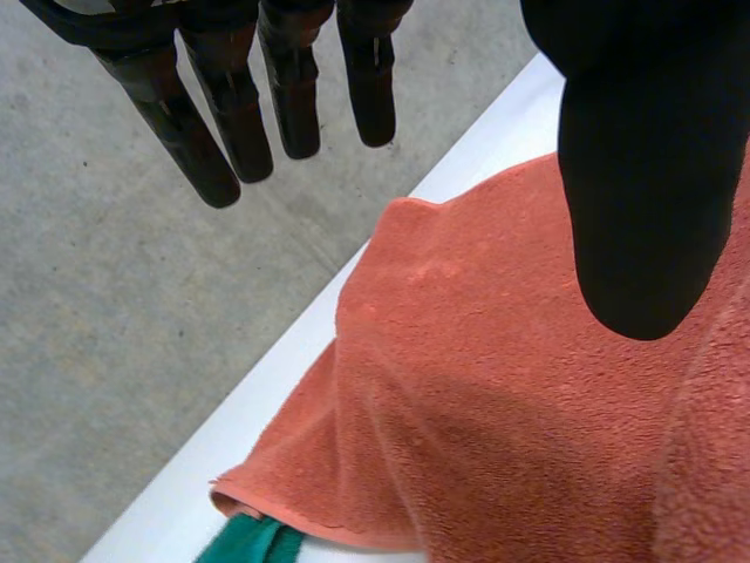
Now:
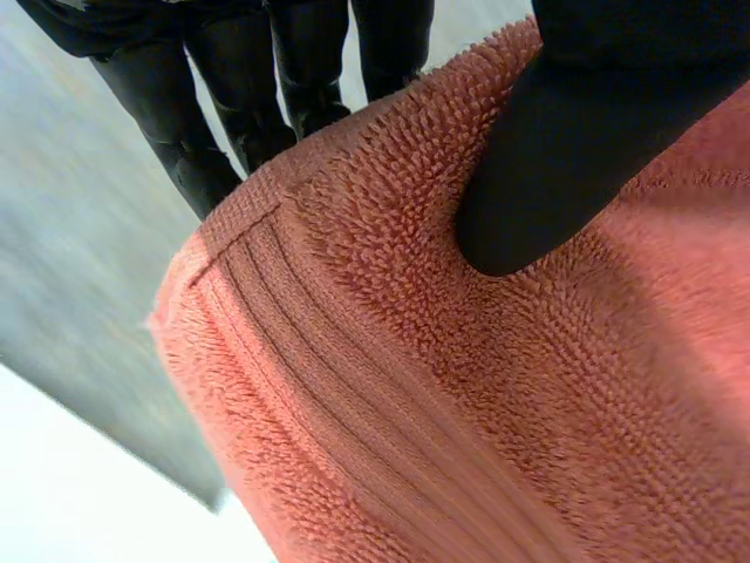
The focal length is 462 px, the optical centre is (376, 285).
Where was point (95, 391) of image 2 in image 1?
out of view
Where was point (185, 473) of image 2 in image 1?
out of view
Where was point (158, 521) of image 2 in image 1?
out of view
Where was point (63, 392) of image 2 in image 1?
out of view
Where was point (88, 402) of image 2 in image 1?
out of view
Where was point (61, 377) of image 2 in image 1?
out of view
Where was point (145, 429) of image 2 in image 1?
out of view
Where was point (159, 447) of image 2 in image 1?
out of view
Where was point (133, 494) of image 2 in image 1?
out of view
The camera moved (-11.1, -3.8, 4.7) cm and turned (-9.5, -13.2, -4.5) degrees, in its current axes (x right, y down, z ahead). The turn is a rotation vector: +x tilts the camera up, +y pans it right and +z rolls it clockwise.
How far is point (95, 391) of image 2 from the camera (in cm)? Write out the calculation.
In image 1: out of view, so can't triangulate
Depth ≈ 52.8 cm
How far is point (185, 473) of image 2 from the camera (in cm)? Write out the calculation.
In image 1: out of view, so can't triangulate
Depth ≈ 59.0 cm
